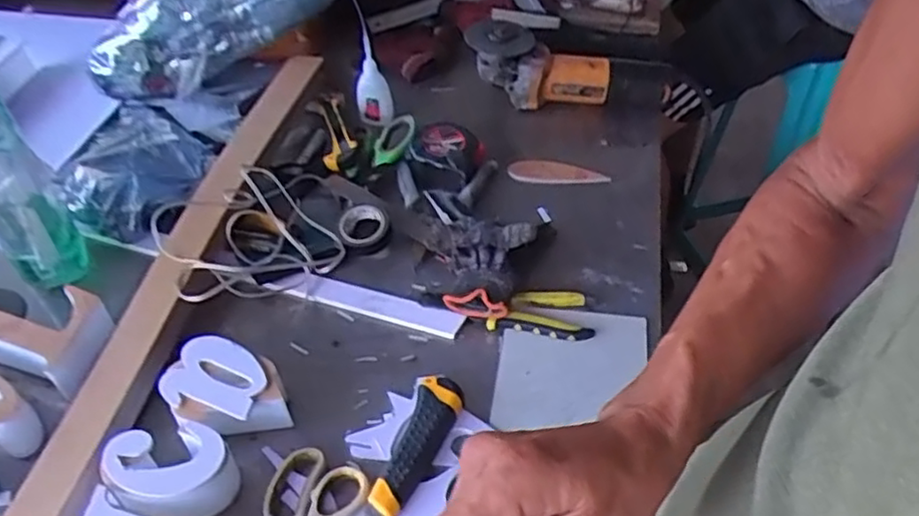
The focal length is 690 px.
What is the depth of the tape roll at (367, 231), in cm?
73.9
